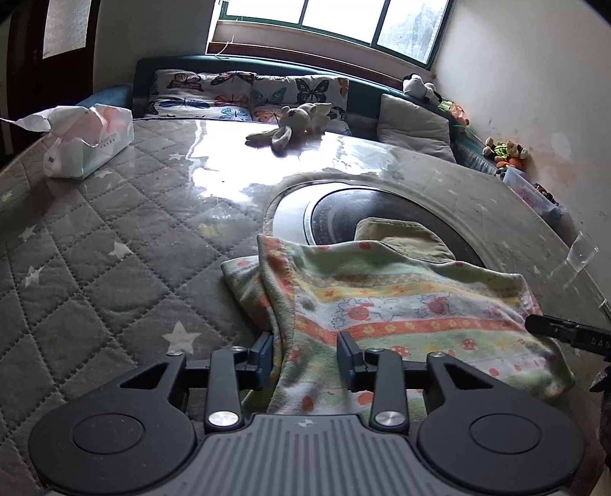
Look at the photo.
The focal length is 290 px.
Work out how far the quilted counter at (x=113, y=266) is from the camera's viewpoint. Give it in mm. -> 181
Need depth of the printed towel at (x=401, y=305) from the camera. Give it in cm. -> 20
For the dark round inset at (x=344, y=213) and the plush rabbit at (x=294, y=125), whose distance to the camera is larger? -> plush rabbit
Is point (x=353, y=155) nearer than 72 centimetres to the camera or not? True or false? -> true
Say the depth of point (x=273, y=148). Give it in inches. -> 16
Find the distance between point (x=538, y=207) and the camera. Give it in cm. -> 120
